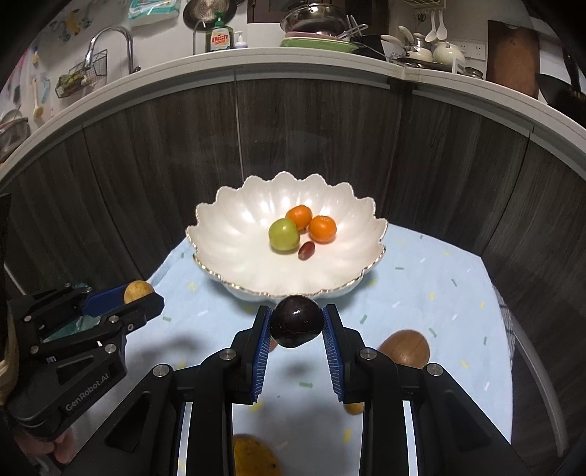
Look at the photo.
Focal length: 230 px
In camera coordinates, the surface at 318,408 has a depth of 7.3 in.
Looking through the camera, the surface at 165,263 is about 12.5 in away.
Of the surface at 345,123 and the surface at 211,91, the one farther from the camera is the surface at 345,123.
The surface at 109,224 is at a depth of 18.6 in.
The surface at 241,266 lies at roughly 12.5 in from the camera.
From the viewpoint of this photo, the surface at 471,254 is 13.7 in away.
